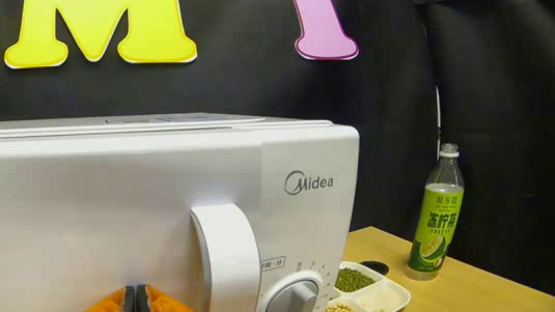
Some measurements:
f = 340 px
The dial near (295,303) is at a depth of 6.9 inches.
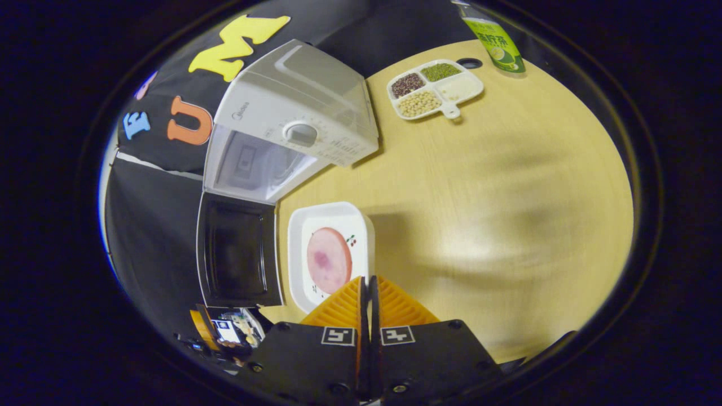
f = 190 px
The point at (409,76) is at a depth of 10.7 inches.
